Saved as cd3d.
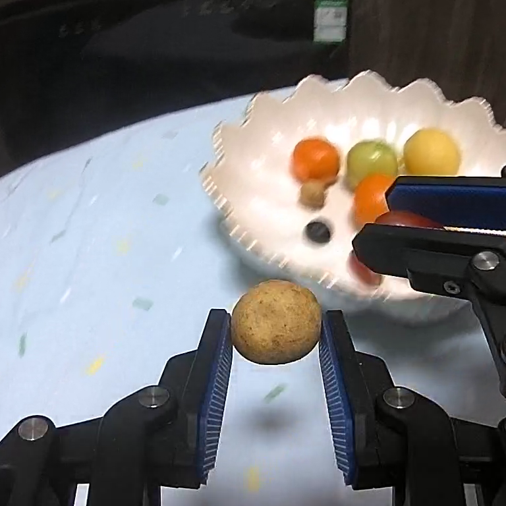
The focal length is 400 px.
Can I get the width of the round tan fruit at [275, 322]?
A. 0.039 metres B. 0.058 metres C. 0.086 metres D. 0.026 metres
D.
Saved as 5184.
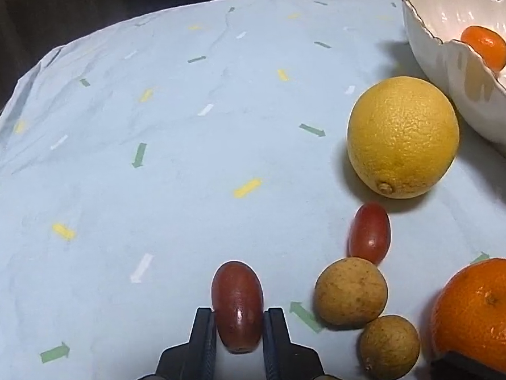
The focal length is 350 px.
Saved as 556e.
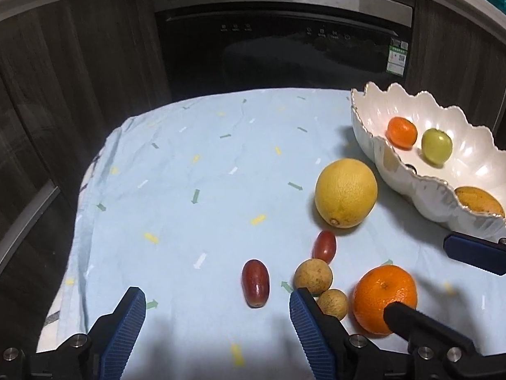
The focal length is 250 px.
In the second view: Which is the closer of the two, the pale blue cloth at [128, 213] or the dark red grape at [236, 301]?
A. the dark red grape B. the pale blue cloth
A.
